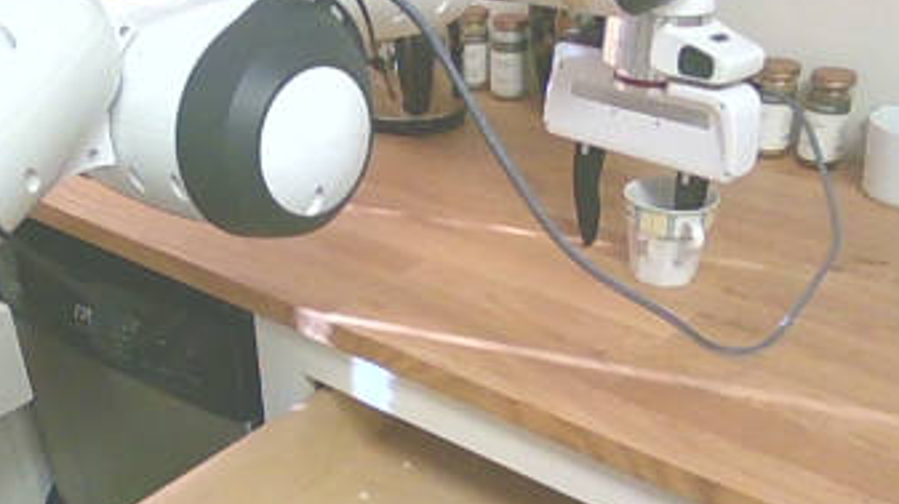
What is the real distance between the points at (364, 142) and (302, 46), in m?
0.057
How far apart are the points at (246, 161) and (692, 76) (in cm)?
48.4
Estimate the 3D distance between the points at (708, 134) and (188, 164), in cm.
51.4
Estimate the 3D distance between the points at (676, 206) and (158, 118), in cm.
54.2
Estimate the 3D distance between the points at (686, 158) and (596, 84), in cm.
10.9
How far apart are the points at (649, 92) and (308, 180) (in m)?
0.484
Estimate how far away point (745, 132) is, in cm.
82.1
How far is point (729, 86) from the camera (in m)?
0.813
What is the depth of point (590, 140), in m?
0.922
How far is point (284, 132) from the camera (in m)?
0.456
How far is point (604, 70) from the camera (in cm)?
88.7
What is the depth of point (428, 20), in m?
0.593
